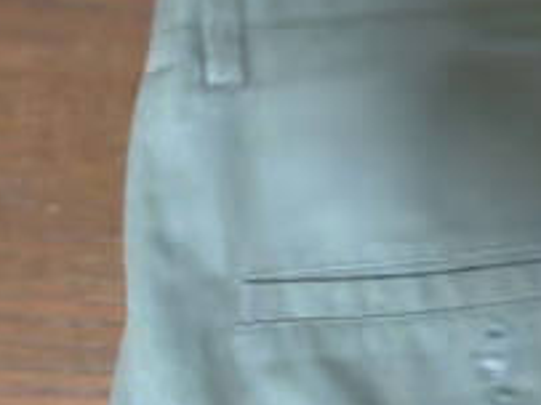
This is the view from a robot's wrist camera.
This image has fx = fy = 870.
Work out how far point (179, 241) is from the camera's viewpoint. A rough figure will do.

The depth is 24 centimetres.

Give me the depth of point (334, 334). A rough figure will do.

It's 24 centimetres away.

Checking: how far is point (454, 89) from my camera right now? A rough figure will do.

About 25 centimetres.

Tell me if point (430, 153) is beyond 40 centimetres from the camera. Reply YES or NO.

NO.

